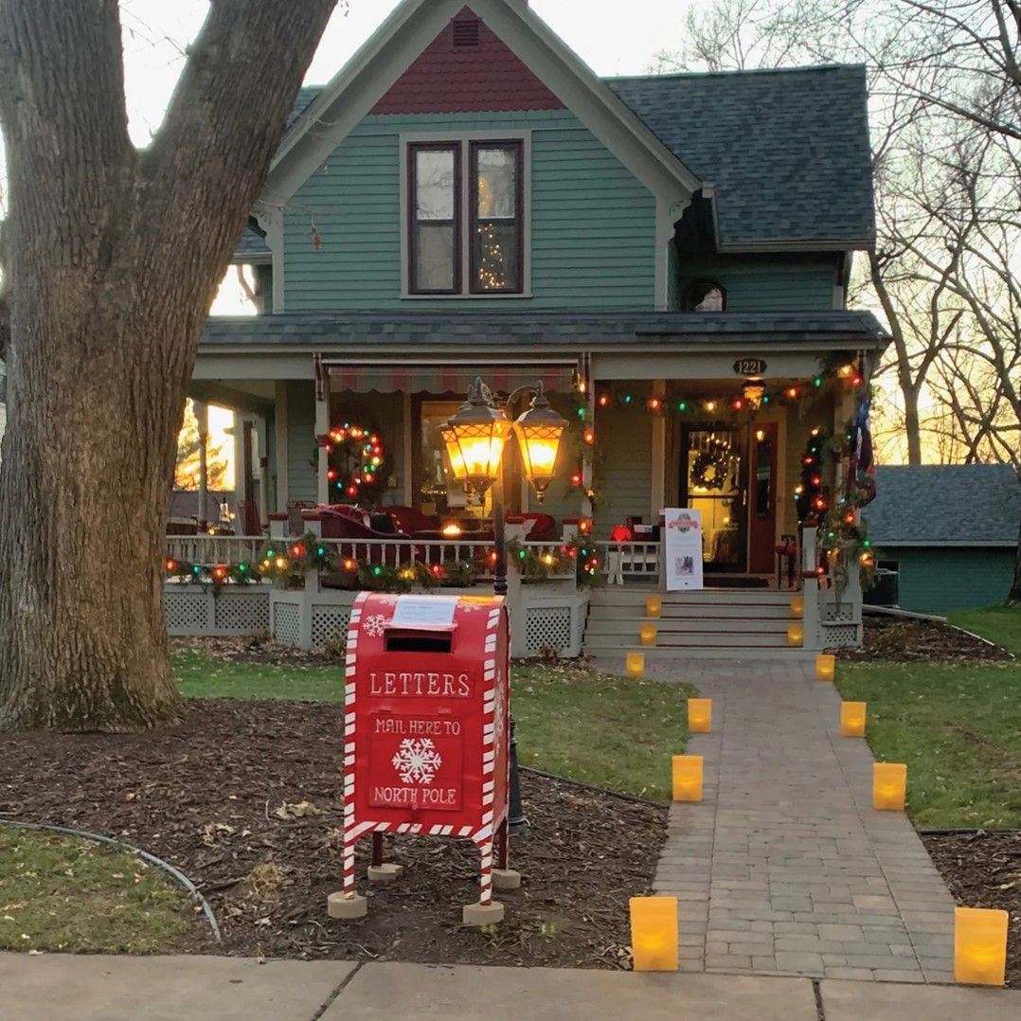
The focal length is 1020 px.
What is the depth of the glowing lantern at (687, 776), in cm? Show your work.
Opposite edges: (687, 754), (687, 802)
Actual size ≈ 30.4 cm
Apparent size = 802 − 754 = 48 px
Distance = focal length × actual size / apparent size = 1020 × 30.4 / 48 = 646.0 cm
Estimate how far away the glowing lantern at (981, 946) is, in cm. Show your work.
Opposite edges: (980, 908), (980, 985)
Actual size ≈ 29.3 cm
Apparent size = 985 − 908 = 77 px
Distance = focal length × actual size / apparent size = 1020 × 29.3 / 77 = 388.1 cm
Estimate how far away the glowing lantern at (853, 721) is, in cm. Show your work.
Opposite edges: (853, 701), (853, 737)
Actual size ≈ 29.2 cm
Apparent size = 737 − 701 = 36 px
Distance = focal length × actual size / apparent size = 1020 × 29.2 / 36 = 827.3 cm
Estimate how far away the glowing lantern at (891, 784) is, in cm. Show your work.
Opposite edges: (889, 763), (889, 811)
Actual size ≈ 29.5 cm
Apparent size = 811 − 763 = 48 px
Distance = focal length × actual size / apparent size = 1020 × 29.5 / 48 = 626.9 cm
